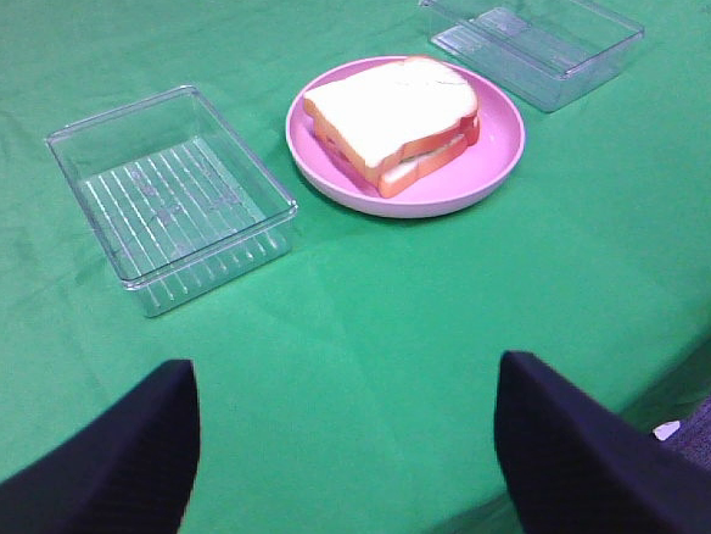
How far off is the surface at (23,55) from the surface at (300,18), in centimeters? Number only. 31.2
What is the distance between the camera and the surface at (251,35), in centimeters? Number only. 68.3
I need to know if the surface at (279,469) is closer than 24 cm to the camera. No.
